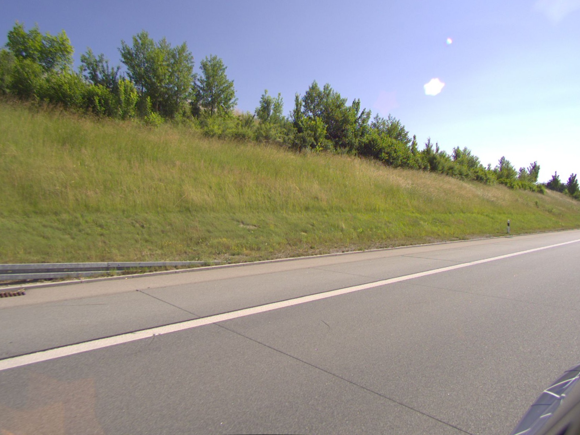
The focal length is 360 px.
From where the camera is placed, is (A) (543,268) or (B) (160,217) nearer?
(A) (543,268)

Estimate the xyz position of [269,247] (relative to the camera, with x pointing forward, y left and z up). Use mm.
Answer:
(12679, 745, -1016)

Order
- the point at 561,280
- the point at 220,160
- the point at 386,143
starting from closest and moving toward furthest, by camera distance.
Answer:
the point at 561,280, the point at 220,160, the point at 386,143

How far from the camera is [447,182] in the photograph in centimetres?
4119

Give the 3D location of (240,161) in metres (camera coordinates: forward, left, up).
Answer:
(20.51, 2.84, 3.12)

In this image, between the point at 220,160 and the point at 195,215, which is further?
the point at 220,160

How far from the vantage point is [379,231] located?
1893 centimetres

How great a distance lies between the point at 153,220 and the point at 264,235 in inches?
164

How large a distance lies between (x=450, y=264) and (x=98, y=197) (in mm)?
11371

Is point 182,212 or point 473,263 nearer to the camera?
point 473,263

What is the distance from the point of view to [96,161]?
1384 cm

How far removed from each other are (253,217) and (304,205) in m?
3.73

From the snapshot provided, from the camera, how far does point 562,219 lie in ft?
167

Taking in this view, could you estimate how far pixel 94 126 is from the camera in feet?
51.5

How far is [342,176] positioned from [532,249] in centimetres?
1248

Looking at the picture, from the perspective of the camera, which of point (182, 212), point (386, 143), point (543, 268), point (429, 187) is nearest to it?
point (543, 268)

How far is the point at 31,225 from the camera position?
368 inches

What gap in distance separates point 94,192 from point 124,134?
5814 mm

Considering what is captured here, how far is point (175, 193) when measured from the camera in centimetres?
1411

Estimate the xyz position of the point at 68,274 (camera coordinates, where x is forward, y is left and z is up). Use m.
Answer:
(7.53, 4.82, -1.19)

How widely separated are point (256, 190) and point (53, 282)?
11.4m

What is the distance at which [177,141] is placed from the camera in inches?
728

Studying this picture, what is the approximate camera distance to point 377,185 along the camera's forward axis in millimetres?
26833
